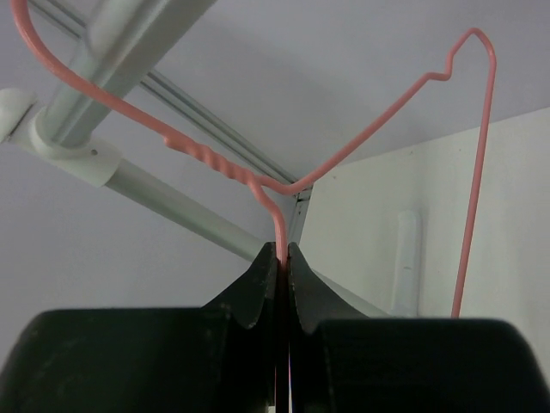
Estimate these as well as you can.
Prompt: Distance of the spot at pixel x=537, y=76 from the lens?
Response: 435 mm.

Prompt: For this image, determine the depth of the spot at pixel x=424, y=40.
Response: 434 mm.

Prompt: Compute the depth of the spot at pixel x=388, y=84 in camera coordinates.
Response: 512 mm.

